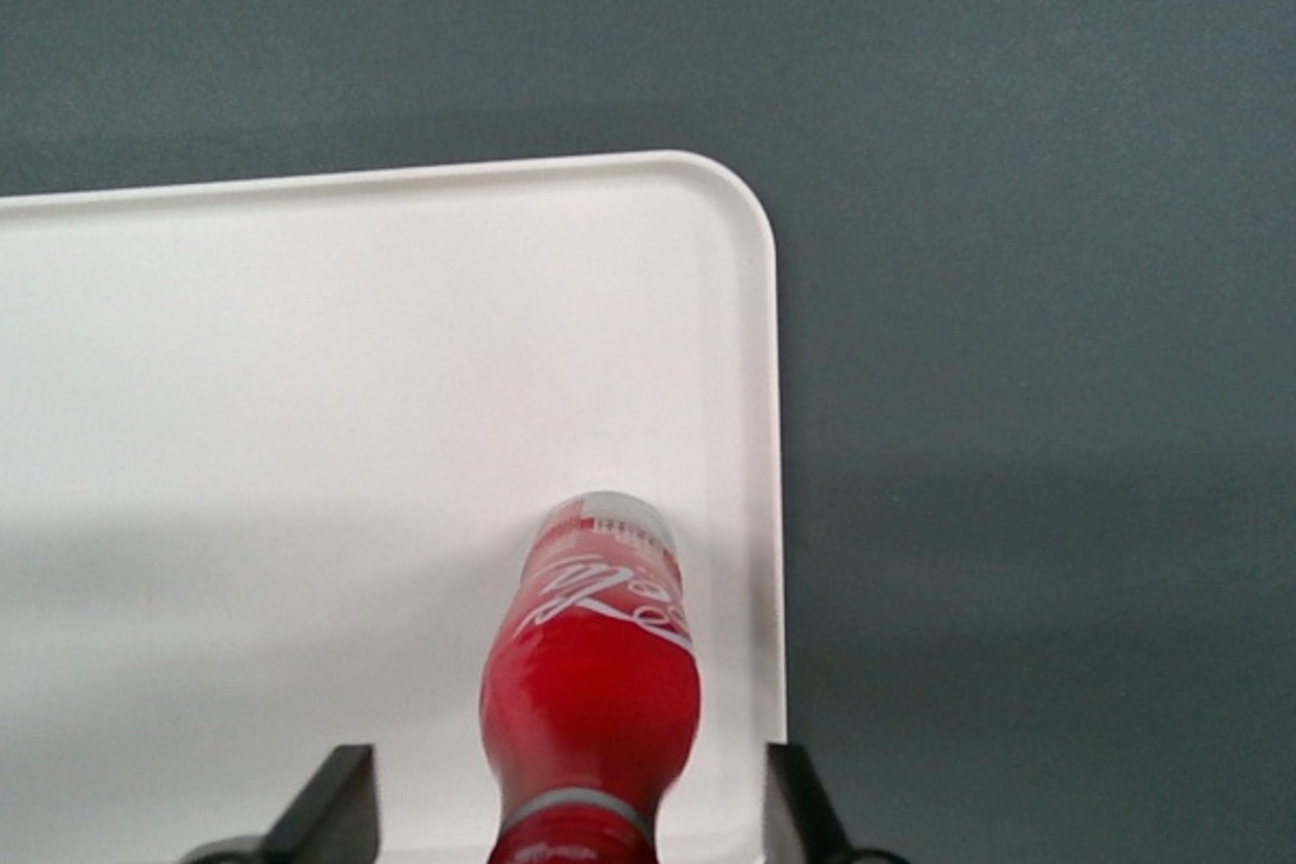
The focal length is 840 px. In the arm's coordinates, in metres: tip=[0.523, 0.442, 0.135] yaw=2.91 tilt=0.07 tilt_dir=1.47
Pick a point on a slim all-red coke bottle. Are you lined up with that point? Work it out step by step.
Slim all-red coke bottle: pixel (584, 704)
Where the gripper would land: (560, 774)
Gap right in the picture: about 0.004 m
Gap up in the picture: about 0.009 m
Picture right, in the arm's axes = (cos(yaw), sin(yaw)) = (cos(2.91), sin(2.91)) = (-0.973, 0.230)
Picture up, in the arm's axes = (-sin(yaw), cos(yaw)) = (-0.230, -0.973)
Move = gap right * picture right + gap up * picture up = 0.004 * (-0.973, 0.230) + 0.009 * (-0.230, -0.973) = (-0.006, -0.008) m
New position = tip + move = (0.523, 0.442) + (-0.006, -0.008) = (0.517, 0.434) m
Distance to move = sqrt((-0.006)^2 + (-0.008)^2) = 0.010 m
Lined up (within 0.02 m)? 0.010 < 0.02, so yes
